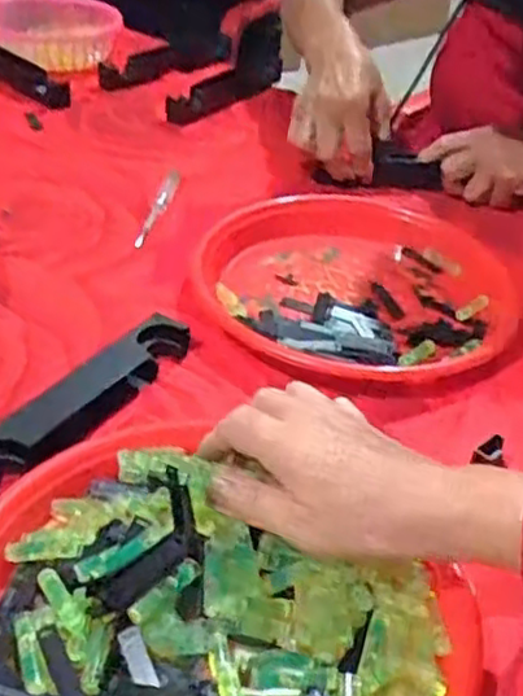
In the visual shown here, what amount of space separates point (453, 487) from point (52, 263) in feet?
1.389

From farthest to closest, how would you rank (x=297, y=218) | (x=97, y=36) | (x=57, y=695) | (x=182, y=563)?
(x=97, y=36)
(x=297, y=218)
(x=182, y=563)
(x=57, y=695)

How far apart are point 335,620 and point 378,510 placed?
68 millimetres

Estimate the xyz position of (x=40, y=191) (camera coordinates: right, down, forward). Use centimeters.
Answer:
(-20.3, -14.4, 79.6)

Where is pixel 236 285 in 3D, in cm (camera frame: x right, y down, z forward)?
(-2.0, -5.0, 68.3)

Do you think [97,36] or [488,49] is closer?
[488,49]

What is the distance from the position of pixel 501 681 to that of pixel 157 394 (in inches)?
10.93

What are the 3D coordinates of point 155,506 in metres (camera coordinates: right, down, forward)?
(-0.056, 0.084, 0.451)

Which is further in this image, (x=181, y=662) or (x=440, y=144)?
(x=440, y=144)

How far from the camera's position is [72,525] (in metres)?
0.461

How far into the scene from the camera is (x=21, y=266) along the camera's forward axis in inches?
26.92

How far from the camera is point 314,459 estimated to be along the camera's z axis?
16.03 inches

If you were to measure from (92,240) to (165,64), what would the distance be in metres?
0.393

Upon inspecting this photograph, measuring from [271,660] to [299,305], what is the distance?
1.061 feet

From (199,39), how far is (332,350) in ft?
2.825

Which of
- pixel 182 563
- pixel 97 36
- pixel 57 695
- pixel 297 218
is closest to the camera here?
pixel 57 695

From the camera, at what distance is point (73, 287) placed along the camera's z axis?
2.200 feet

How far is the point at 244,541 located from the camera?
0.439m

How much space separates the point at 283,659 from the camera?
1.289ft

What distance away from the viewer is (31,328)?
0.627 m

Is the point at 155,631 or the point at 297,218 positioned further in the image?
the point at 297,218

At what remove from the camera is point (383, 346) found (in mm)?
609

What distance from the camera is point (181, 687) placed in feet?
1.226
